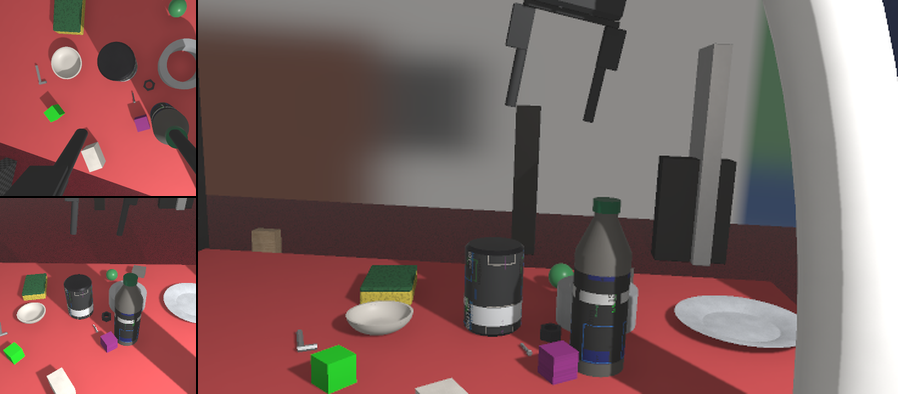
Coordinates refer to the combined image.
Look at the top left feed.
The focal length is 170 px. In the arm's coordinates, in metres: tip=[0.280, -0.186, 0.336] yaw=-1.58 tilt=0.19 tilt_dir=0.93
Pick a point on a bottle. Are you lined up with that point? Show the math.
Bottle: pixel (167, 121)
Going straight down, the gripper lands at: (138, 102)
Error right in the picture ~ 0.051 m
Error up in the picture ~ -0.013 m
Picture right, in the arm's axes = (cos(yaw), sin(yaw)) = (cos(-1.58), sin(-1.58)) = (-0.009, -1.000)
Picture up, in the arm's axes = (-sin(yaw), cos(yaw)) = (1.000, -0.009)
Move = error right * picture right + error up * picture up = 0.051 * (-0.009, -1.000) + (-0.013) * (1.000, -0.009) = (-0.013, -0.051) m
Target = tip + move = (0.280, -0.186) + (-0.013, -0.051) = (0.267, -0.237) m
Distance to move = sqrt((-0.013)**2 + (-0.051)**2) = 0.053 m
Lined up (within 0.02 m)? 0.053 >= 0.02, so no
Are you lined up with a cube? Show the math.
Cube: pixel (142, 123)
Going straight down, the gripper lands at: (138, 102)
Error right in the picture ~ 0.010 m
Error up in the picture ~ -0.047 m
Picture right, in the arm's axes = (cos(yaw), sin(yaw)) = (cos(-1.58), sin(-1.58)) = (-0.009, -1.000)
Picture up, in the arm's axes = (-sin(yaw), cos(yaw)) = (1.000, -0.009)
Move = error right * picture right + error up * picture up = 0.010 * (-0.009, -1.000) + (-0.047) * (1.000, -0.009) = (-0.047, -0.010) m
Target = tip + move = (0.280, -0.186) + (-0.047, -0.010) = (0.233, -0.196) m
Distance to move = sqrt((-0.047)**2 + (-0.010)**2) = 0.048 m
Lined up (within 0.02 m)? 0.048 >= 0.02, so no
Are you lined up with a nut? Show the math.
Nut: pixel (152, 84)
Going straight down, the gripper lands at: (138, 102)
Error right in the picture ~ 0.034 m
Error up in the picture ~ 0.047 m
Picture right, in the arm's axes = (cos(yaw), sin(yaw)) = (cos(-1.58), sin(-1.58)) = (-0.009, -1.000)
Picture up, in the arm's axes = (-sin(yaw), cos(yaw)) = (1.000, -0.009)
Move = error right * picture right + error up * picture up = 0.034 * (-0.009, -1.000) + 0.047 * (1.000, -0.009) = (0.047, -0.034) m
Target = tip + move = (0.280, -0.186) + (0.047, -0.034) = (0.327, -0.220) m
Distance to move = sqrt(0.047**2 + (-0.034)**2) = 0.058 m
Lined up (within 0.02 m)? 0.058 >= 0.02, so no
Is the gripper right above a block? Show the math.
Block: pixel (93, 157)
Going straight down, the gripper lands at: (138, 102)
Error right in the picture ~ -0.106 m
Error up in the picture ~ -0.135 m
Picture right, in the arm's axes = (cos(yaw), sin(yaw)) = (cos(-1.58), sin(-1.58)) = (-0.009, -1.000)
Picture up, in the arm's axes = (-sin(yaw), cos(yaw)) = (1.000, -0.009)
Move = error right * picture right + error up * picture up = -0.106 * (-0.009, -1.000) + (-0.135) * (1.000, -0.009) = (-0.134, 0.107) m
Target = tip + move = (0.280, -0.186) + (-0.134, 0.107) = (0.146, -0.079) m
Distance to move = sqrt((-0.134)**2 + 0.107**2) = 0.171 m
Lined up (within 0.02 m)? 0.171 >= 0.02, so no
